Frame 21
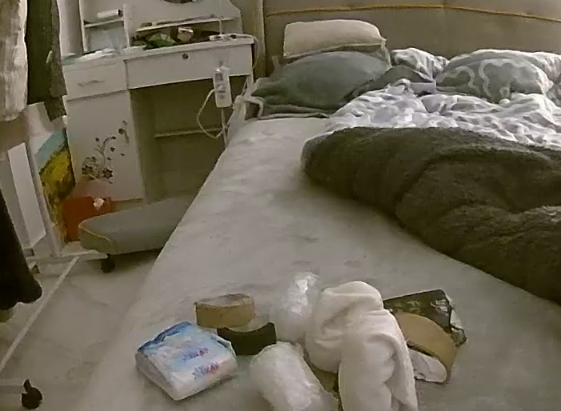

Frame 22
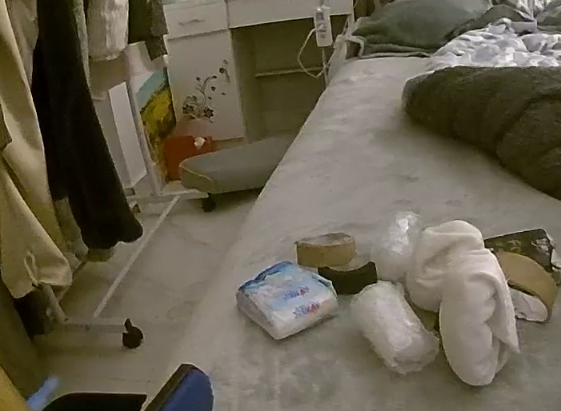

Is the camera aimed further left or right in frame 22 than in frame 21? Left
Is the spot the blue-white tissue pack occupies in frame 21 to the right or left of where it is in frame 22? Left
